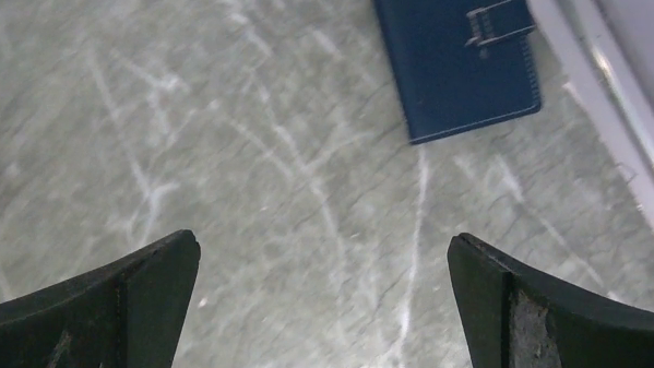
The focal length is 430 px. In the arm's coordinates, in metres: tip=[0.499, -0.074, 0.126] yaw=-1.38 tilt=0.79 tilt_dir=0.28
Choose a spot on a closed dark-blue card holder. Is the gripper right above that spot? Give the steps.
Closed dark-blue card holder: at (453, 34)
Going straight down, the gripper lands at: (350, 198)
Offset right in the image ≈ 0.056 m
Offset up in the image ≈ 0.092 m
Image right, in the arm's axes = (cos(yaw), sin(yaw)) = (cos(-1.38), sin(-1.38)) = (0.190, -0.982)
Image up, in the arm's axes = (-sin(yaw), cos(yaw)) = (0.982, 0.190)
Move = offset right * image right + offset up * image up = 0.056 * (0.190, -0.982) + 0.092 * (0.982, 0.190) = (0.101, -0.038) m
Target = tip + move = (0.499, -0.074) + (0.101, -0.038) = (0.600, -0.112) m
Distance to move = sqrt(0.101^2 + (-0.038)^2) = 0.108 m
Lined up (within 0.02 m)? 0.108 >= 0.02, so no
